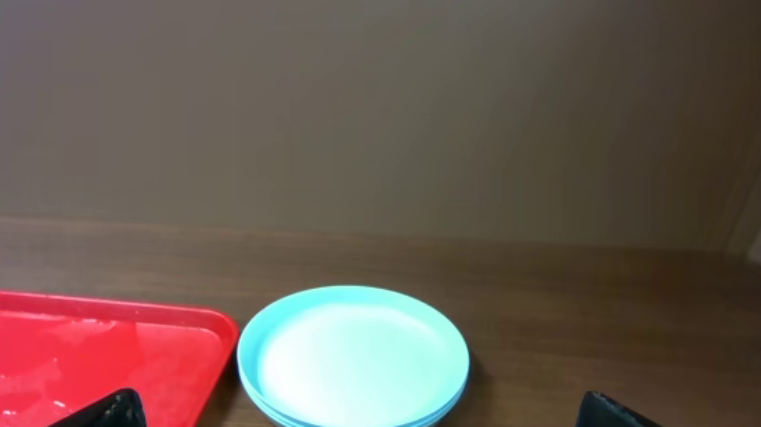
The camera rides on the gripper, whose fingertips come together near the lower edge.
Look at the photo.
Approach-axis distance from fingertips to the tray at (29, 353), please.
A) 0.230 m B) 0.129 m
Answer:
A
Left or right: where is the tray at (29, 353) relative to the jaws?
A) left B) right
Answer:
A
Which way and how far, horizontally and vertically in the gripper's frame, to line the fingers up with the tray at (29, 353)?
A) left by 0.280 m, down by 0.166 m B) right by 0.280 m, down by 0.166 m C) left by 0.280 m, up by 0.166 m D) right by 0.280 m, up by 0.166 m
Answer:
A
